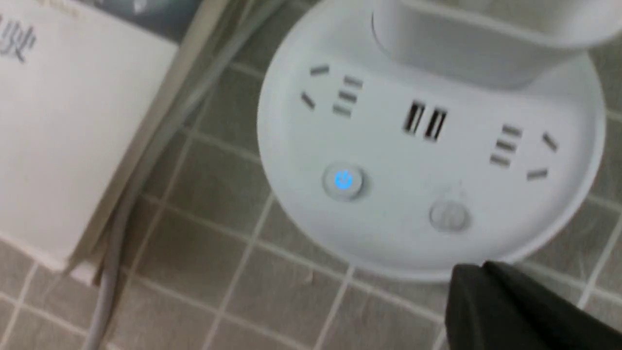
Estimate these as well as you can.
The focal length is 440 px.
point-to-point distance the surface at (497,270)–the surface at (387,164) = 7.3 cm
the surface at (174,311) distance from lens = 21.3 cm
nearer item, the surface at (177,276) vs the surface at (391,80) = The surface at (391,80)
